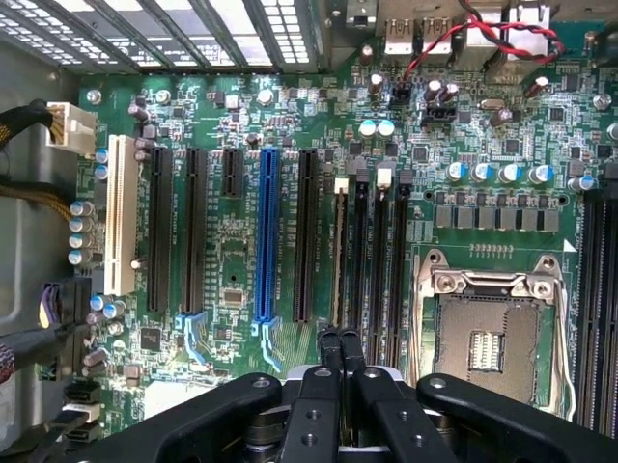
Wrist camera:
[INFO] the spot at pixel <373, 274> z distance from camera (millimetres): 198
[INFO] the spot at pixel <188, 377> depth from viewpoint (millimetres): 214
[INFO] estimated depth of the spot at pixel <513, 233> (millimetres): 193
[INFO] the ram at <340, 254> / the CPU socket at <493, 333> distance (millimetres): 88
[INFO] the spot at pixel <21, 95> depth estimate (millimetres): 190
